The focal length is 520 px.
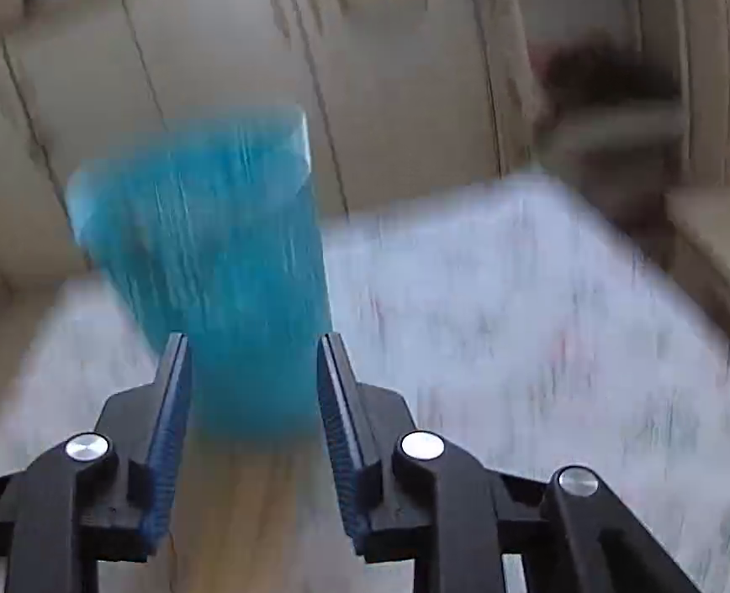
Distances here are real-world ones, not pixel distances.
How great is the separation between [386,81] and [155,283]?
0.922 metres

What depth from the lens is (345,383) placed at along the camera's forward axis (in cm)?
10.3

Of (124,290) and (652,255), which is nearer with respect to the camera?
(124,290)

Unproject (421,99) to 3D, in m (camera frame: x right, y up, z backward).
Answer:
(0.133, 0.413, -1.049)

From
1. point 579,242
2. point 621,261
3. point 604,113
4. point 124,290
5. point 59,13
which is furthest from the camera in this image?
point 59,13

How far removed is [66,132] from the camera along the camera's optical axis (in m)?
1.074

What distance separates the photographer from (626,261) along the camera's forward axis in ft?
1.206

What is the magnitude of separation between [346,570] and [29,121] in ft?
4.279

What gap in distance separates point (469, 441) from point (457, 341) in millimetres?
84

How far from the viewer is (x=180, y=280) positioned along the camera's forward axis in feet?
0.744

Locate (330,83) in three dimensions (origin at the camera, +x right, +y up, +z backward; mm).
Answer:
(-64, 447, -1028)

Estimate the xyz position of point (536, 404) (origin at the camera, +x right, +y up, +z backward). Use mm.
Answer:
(102, -65, -290)

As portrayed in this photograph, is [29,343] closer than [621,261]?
No

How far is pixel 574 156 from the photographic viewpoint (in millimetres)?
898

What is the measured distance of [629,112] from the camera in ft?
2.660

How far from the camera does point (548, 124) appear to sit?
2.637ft

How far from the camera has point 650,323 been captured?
1.016 feet

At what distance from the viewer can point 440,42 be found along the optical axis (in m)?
0.972

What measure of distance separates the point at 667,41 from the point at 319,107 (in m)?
0.757

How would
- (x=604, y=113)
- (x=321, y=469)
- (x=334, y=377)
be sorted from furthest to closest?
(x=604, y=113) > (x=321, y=469) > (x=334, y=377)

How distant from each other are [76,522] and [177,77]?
3.744 feet

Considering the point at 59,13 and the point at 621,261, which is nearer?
the point at 621,261

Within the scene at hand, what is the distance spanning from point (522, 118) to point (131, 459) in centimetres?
103.7
